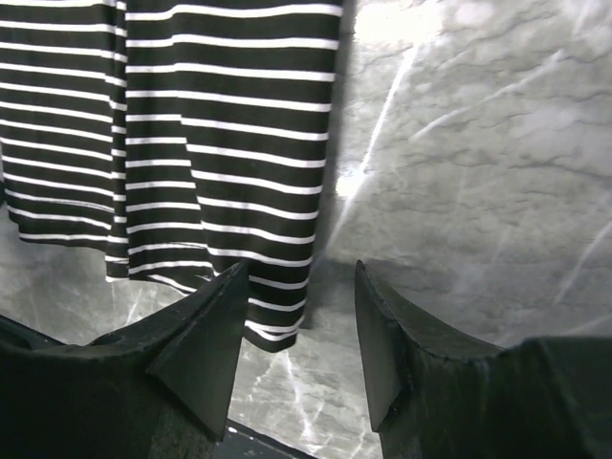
Looking down from my wrist, is the striped fabric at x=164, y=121 off to my left?
1. No 2. Yes
-> 2
Along the approach direction, how far must the gripper still advance to reach the striped fabric?
1. 11.2cm 2. 5.8cm
-> 2
